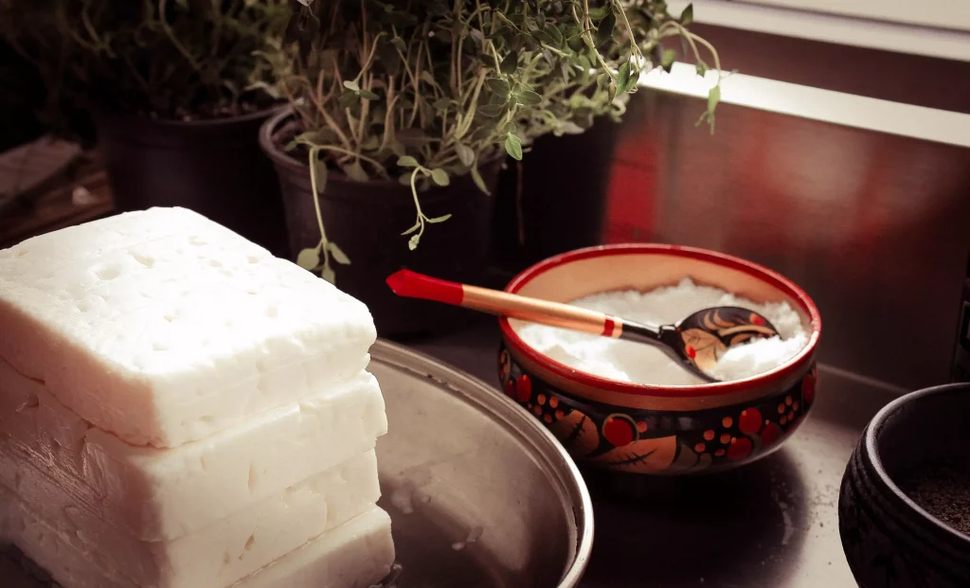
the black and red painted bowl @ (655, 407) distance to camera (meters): 0.569
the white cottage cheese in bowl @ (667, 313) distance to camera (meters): 0.658
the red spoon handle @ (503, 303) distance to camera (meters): 0.613
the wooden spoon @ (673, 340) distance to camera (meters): 0.628
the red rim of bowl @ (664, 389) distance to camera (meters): 0.566
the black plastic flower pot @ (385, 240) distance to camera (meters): 0.660
